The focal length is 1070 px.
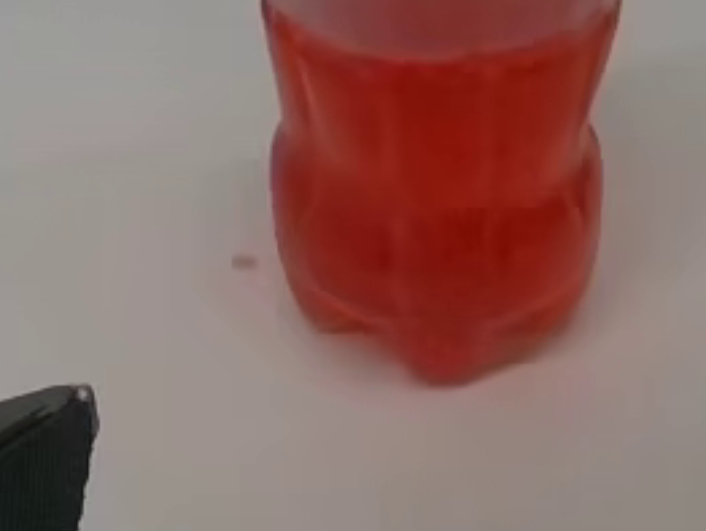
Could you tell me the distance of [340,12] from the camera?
0.160 meters

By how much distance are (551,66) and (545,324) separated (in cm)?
5.5

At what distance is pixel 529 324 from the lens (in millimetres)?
197

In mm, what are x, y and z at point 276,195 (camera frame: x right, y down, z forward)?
(-15, -13, 201)

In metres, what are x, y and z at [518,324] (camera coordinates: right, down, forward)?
(0.030, 0.011, 0.195)

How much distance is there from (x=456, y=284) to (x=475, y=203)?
1.7 cm

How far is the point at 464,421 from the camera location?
20.4 centimetres

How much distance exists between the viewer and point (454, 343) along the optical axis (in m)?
0.195

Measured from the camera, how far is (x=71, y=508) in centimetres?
9.6

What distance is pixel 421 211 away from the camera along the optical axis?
17.7 centimetres

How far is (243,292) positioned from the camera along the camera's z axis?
22.9cm

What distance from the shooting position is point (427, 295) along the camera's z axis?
187mm

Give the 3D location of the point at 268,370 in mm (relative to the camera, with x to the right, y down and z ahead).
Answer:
(-17, 21, 214)

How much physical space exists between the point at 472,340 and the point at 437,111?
4.9 centimetres

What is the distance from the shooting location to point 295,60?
0.171m
